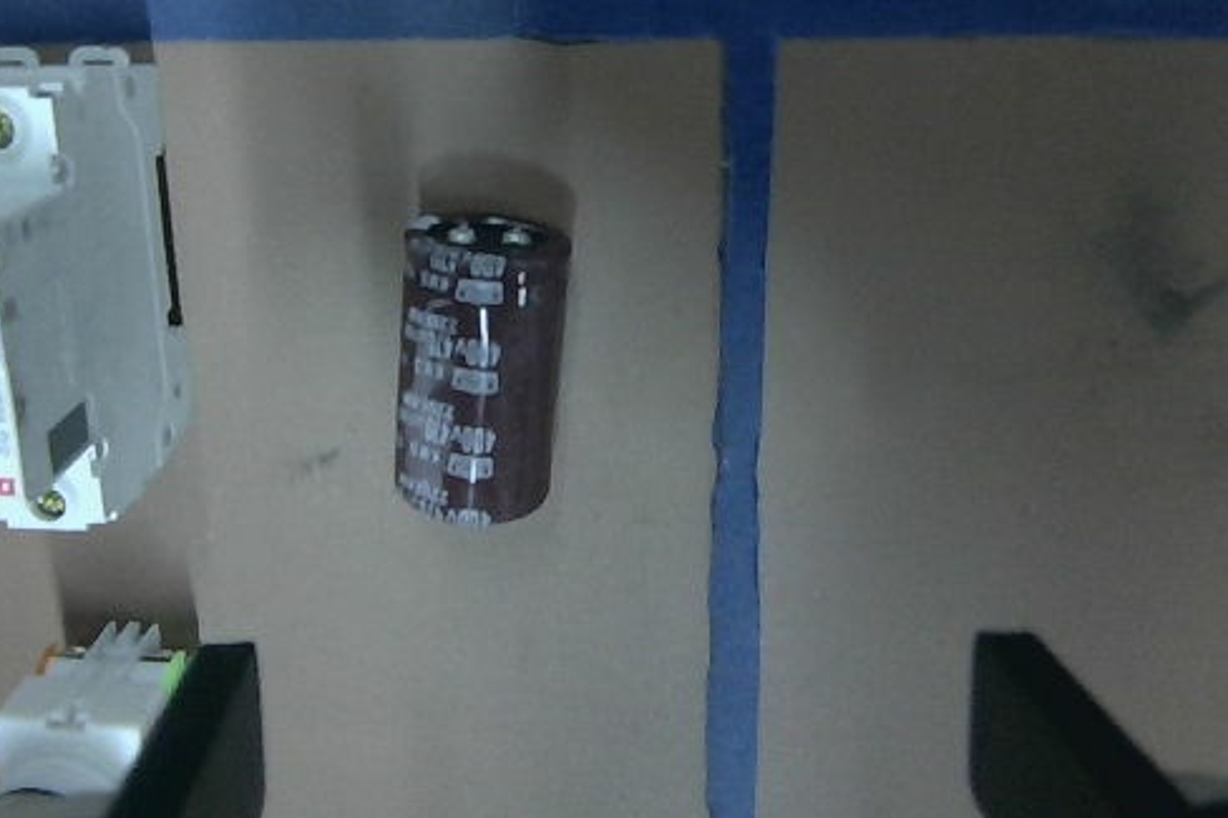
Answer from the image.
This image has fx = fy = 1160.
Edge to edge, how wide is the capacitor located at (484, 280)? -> Around 2.8 centimeters, I'd say.
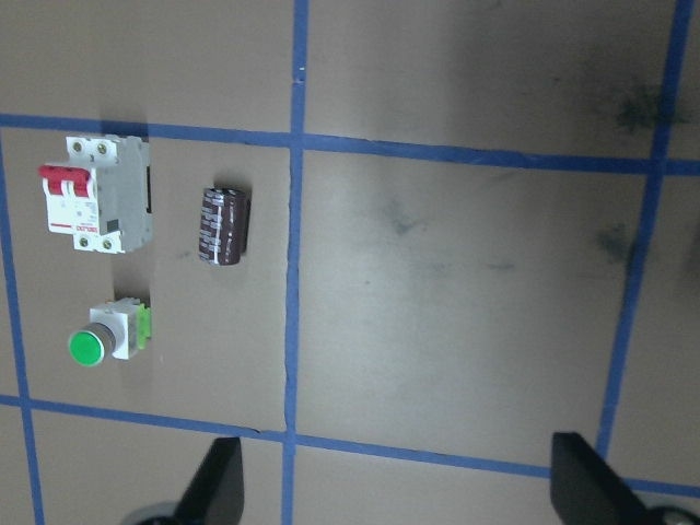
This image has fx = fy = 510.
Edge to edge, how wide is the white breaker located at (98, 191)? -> Around 6.9 centimeters, I'd say.
